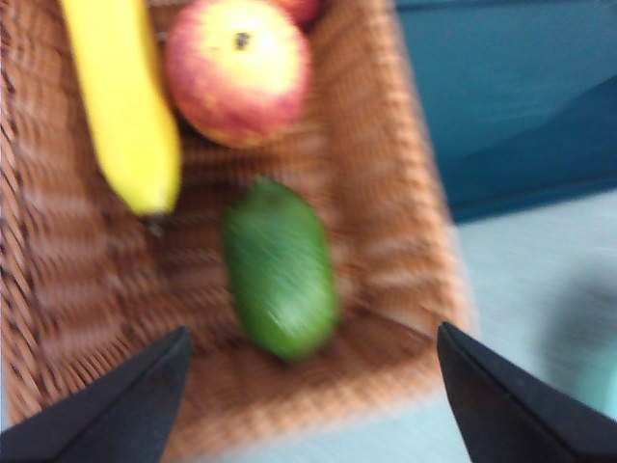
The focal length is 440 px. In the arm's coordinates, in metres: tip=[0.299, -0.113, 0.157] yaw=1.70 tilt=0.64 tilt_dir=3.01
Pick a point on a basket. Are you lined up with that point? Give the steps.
Basket: pixel (386, 242)
Spot straight below the gripper: (285, 341)
Gap right in the image ~ 0.056 m
Gap up in the image ~ 0.052 m
Image right, in the arm's axes = (cos(yaw), sin(yaw)) = (cos(1.70), sin(1.70)) = (-0.129, 0.992)
Image up, in the arm's axes = (-sin(yaw), cos(yaw)) = (-0.992, -0.129)
Move = gap right * image right + gap up * image up = 0.056 * (-0.129, 0.992) + 0.052 * (-0.992, -0.129) = (-0.059, 0.049) m
Goal = tip + move = (0.299, -0.113) + (-0.059, 0.049) = (0.240, -0.064) m
Length of the move = sqrt((-0.059)**2 + 0.049**2) = 0.077 m
Lined up (within 0.02 m)? 0.077 >= 0.02, so no
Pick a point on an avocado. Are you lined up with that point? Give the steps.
Avocado: pixel (281, 269)
Spot straight below the gripper: (285, 341)
Gap right in the image ~ -0.003 m
Gap up in the image ~ 0.032 m
Image right, in the arm's axes = (cos(yaw), sin(yaw)) = (cos(1.70), sin(1.70)) = (-0.129, 0.992)
Image up, in the arm's axes = (-sin(yaw), cos(yaw)) = (-0.992, -0.129)
Move = gap right * image right + gap up * image up = -0.003 * (-0.129, 0.992) + 0.032 * (-0.992, -0.129) = (-0.031, -0.007) m
Goal = tip + move = (0.299, -0.113) + (-0.031, -0.007) = (0.268, -0.120) m
Length of the move = sqrt((-0.031)**2 + (-0.007)**2) = 0.032 m
Lined up (within 0.02 m)? 0.032 >= 0.02, so no
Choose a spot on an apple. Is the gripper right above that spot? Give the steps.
Apple: pixel (238, 68)
Spot straight below the gripper: (285, 341)
Gap right in the image ~ -0.026 m
Gap up in the image ~ 0.118 m
Image right, in the arm's axes = (cos(yaw), sin(yaw)) = (cos(1.70), sin(1.70)) = (-0.129, 0.992)
Image up, in the arm's axes = (-sin(yaw), cos(yaw)) = (-0.992, -0.129)
Move = gap right * image right + gap up * image up = -0.026 * (-0.129, 0.992) + 0.118 * (-0.992, -0.129) = (-0.114, -0.041) m
Goal = tip + move = (0.299, -0.113) + (-0.114, -0.041) = (0.185, -0.154) m
Length of the move = sqrt((-0.114)**2 + (-0.041)**2) = 0.121 m
Lined up (within 0.02 m)? 0.121 >= 0.02, so no
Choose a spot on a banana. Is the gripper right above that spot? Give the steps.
Banana: pixel (123, 101)
Spot straight below the gripper: (285, 341)
Gap right in the image ~ -0.079 m
Gap up in the image ~ 0.109 m
Image right, in the arm's axes = (cos(yaw), sin(yaw)) = (cos(1.70), sin(1.70)) = (-0.129, 0.992)
Image up, in the arm's axes = (-sin(yaw), cos(yaw)) = (-0.992, -0.129)
Move = gap right * image right + gap up * image up = -0.079 * (-0.129, 0.992) + 0.109 * (-0.992, -0.129) = (-0.098, -0.092) m
Goal = tip + move = (0.299, -0.113) + (-0.098, -0.092) = (0.201, -0.205) m
Length of the move = sqrt((-0.098)**2 + (-0.092)**2) = 0.134 m
Lined up (within 0.02 m)? 0.134 >= 0.02, so no
